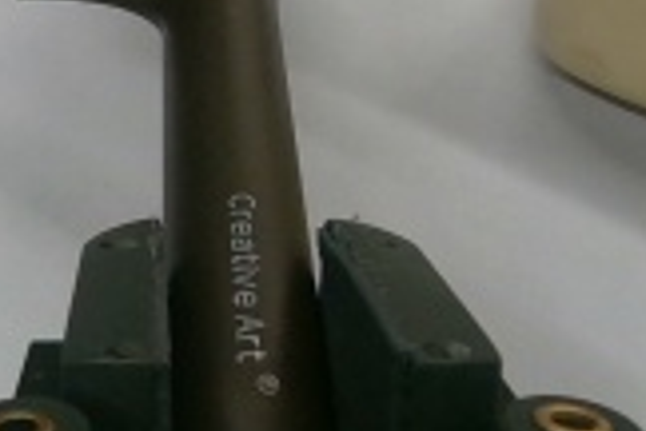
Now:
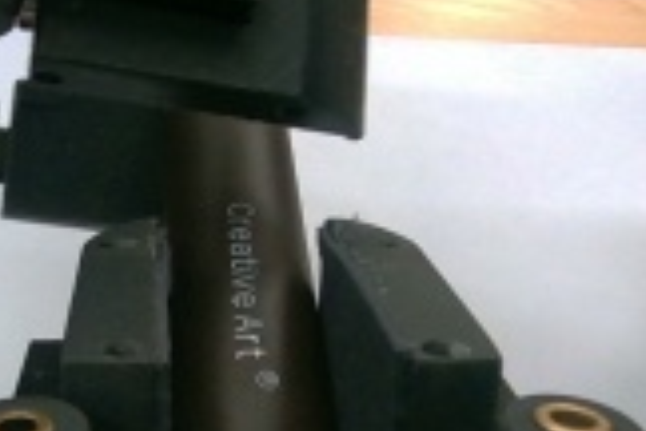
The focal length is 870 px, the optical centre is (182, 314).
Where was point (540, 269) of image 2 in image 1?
out of view
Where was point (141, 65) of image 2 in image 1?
moved
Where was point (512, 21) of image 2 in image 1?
out of view
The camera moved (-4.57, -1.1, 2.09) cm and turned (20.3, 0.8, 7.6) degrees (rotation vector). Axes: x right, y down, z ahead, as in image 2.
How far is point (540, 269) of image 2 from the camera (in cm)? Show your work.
Same point in image 1: out of view, so can't triangulate
Estimated depth ≈ 24.3 cm
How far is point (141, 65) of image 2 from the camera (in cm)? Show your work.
Same point in image 1: it moved, so can't triangulate
Estimated depth ≈ 8.8 cm
